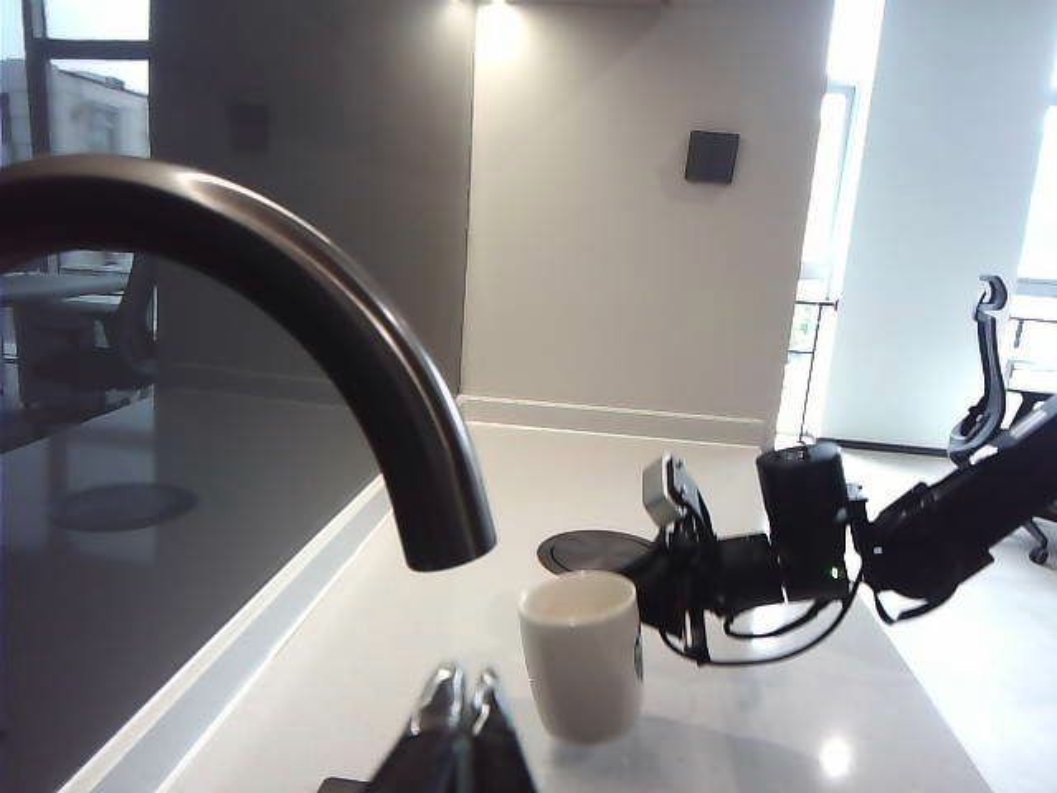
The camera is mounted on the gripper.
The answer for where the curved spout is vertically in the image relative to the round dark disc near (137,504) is up.
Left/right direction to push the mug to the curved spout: left.
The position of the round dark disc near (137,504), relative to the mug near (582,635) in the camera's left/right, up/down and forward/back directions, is 0.291 m left, 0.091 m up and 0.015 m back.
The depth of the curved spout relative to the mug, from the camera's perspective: closer.
